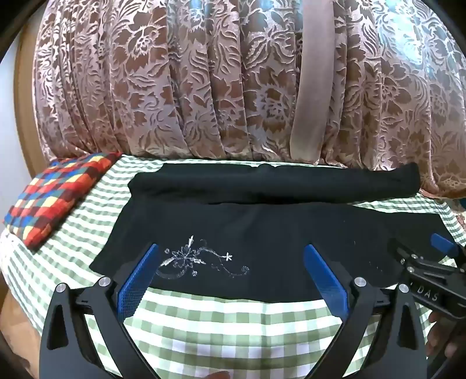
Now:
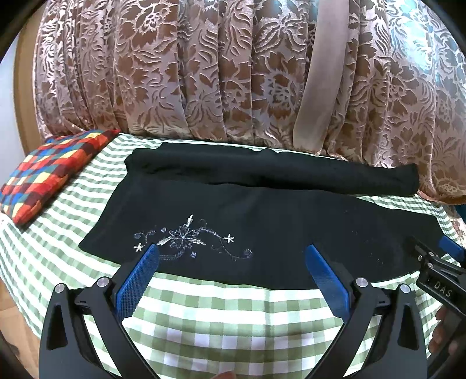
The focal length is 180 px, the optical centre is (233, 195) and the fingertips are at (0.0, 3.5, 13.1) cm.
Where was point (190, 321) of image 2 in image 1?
[193, 333]
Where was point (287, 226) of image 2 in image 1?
[284, 241]
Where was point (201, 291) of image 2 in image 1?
[202, 306]
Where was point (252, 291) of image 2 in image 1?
[249, 305]
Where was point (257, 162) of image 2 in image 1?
[254, 179]
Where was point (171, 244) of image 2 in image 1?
[174, 264]
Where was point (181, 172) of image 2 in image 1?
[181, 194]
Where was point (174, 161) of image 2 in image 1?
[174, 184]
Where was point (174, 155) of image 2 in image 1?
[175, 177]
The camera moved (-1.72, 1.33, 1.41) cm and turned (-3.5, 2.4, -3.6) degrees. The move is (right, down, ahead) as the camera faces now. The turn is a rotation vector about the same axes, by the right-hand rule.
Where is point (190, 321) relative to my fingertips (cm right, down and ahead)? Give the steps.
In image 1: (193, 333)
Lens distortion: too large to triangulate
Depth by eye ≈ 14.5 cm
Right of the camera ≈ -4.3 cm
Down from the camera ≈ 12.8 cm
From the fingertips = (right, down, depth) - fingertips = (-4.3, 12.8, 14.5) - (0.0, 3.5, 13.1) = (-4.3, 9.3, 1.4) cm
Between the fingers? no
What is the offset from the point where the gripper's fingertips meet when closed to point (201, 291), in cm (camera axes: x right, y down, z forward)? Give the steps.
In image 1: (202, 306)
Lens distortion: too large to triangulate
Depth by eye ≈ 17.5 cm
Right of the camera ≈ -3.5 cm
Down from the camera ≈ 10.6 cm
From the fingertips = (right, down, depth) - fingertips = (-3.5, 10.6, 17.5) - (0.0, 3.5, 13.1) = (-3.5, 7.1, 4.4) cm
Between the fingers? no
